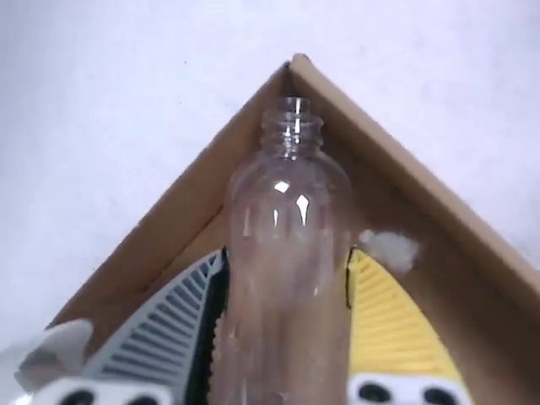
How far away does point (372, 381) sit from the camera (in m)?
0.081

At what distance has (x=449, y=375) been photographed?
8.1cm

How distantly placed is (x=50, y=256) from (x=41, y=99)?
0.090 metres

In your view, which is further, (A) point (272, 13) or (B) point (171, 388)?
(A) point (272, 13)

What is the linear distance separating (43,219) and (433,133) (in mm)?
206

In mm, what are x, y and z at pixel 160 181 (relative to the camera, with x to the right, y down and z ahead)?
(-57, -11, 196)

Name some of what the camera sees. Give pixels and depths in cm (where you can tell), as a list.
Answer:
- clear bottle [287,212]
- cardboard box [195,203]: 16.4 cm

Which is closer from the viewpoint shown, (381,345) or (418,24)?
(381,345)

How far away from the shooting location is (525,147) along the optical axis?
152 mm

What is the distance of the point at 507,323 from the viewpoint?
15.0cm

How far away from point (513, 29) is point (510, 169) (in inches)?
2.29

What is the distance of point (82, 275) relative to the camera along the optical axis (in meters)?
0.205

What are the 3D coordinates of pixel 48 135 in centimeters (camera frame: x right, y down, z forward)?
(-12.6, -3.8, 21.7)

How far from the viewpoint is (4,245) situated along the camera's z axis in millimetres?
219

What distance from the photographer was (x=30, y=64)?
224 mm

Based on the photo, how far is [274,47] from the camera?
0.184 meters

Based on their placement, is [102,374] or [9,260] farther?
[9,260]

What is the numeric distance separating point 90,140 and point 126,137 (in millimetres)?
23
